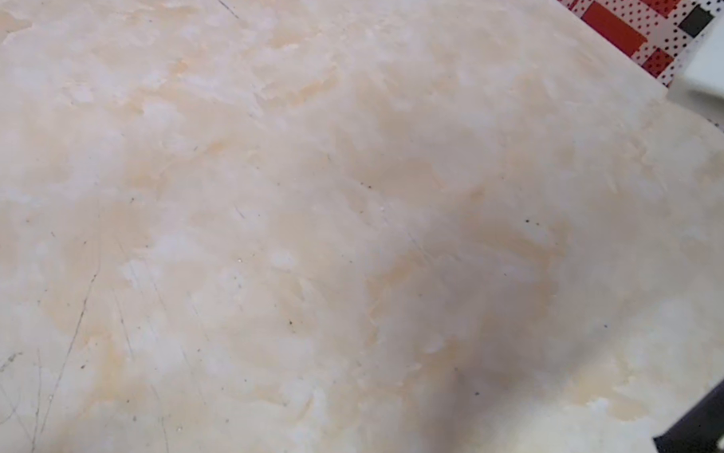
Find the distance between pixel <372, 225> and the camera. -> 34.7 cm.
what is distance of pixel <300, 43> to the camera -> 43.2 cm.
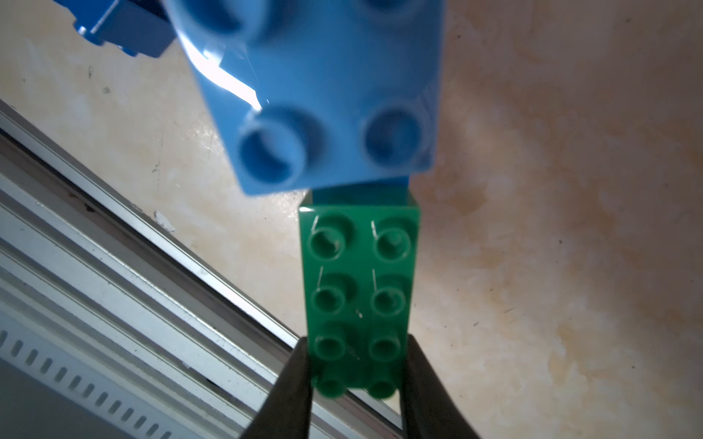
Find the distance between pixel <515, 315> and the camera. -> 16.1 cm.
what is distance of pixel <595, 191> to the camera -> 13.8 cm.
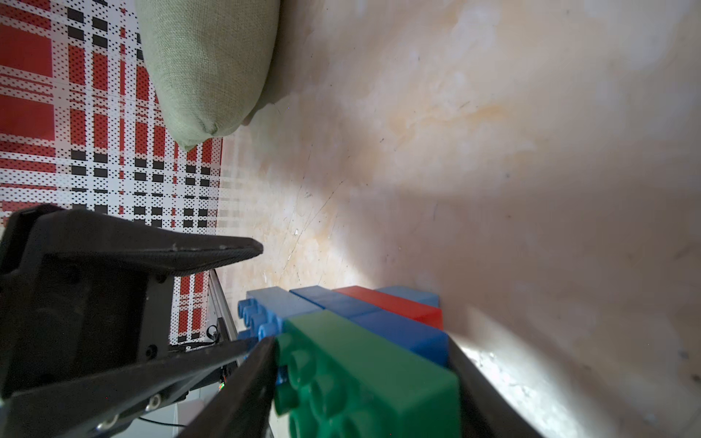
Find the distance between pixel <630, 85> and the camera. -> 7.7 cm.
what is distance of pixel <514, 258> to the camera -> 10.2 cm.
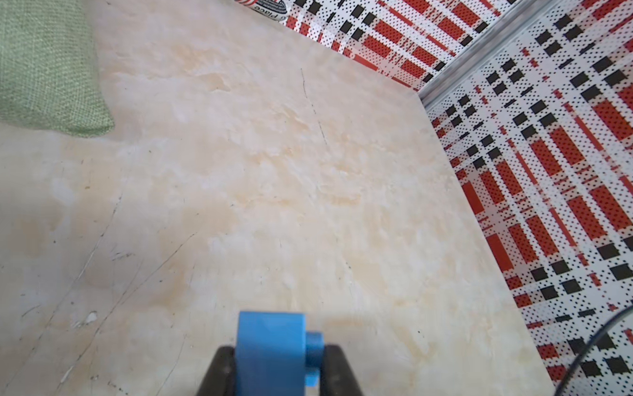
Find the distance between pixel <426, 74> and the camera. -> 77.9 cm.
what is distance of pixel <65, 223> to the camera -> 22.0 cm.
